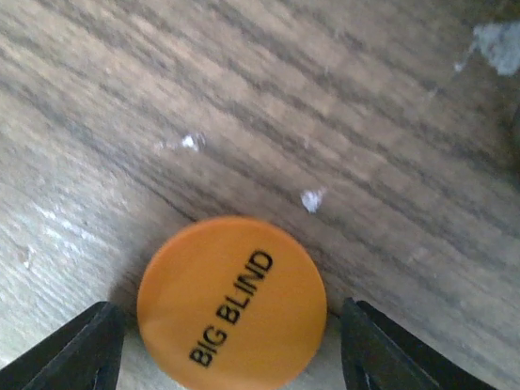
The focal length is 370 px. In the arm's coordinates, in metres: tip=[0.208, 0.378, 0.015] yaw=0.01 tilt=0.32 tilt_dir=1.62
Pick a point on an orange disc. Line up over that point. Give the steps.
Orange disc: at (231, 306)
Where the gripper would land: (230, 324)
Error right in the picture ≈ 0.001 m
Error up in the picture ≈ 0.007 m
Picture right, in the arm's axes = (cos(yaw), sin(yaw)) = (cos(0.01), sin(0.01)) = (1.000, 0.010)
Picture up, in the arm's axes = (-sin(yaw), cos(yaw)) = (-0.010, 1.000)
Move = error right * picture right + error up * picture up = 0.001 * (1.000, 0.010) + 0.007 * (-0.010, 1.000) = (0.001, 0.007) m
Target = tip + move = (0.208, 0.378) + (0.001, 0.007) = (0.209, 0.385) m
Length of the move = sqrt(0.001^2 + 0.007^2) = 0.007 m
Lined up already (within 0.02 m)? 0.007 < 0.02, so yes
